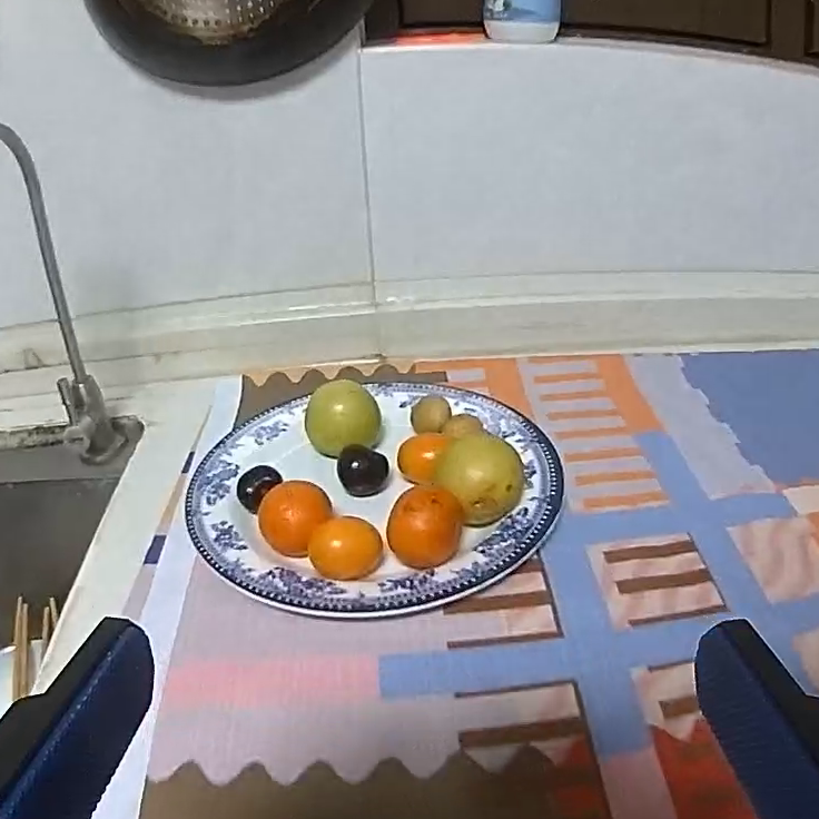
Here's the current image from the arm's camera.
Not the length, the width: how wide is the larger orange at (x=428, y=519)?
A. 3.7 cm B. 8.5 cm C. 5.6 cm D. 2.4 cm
A
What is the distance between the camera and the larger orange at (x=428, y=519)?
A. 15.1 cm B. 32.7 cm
B
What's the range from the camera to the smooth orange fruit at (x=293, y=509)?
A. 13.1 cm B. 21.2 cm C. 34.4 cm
C
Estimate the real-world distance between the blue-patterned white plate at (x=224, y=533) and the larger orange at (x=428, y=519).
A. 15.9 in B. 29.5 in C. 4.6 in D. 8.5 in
C
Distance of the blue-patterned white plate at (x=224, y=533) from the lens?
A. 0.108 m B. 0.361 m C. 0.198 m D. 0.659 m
B
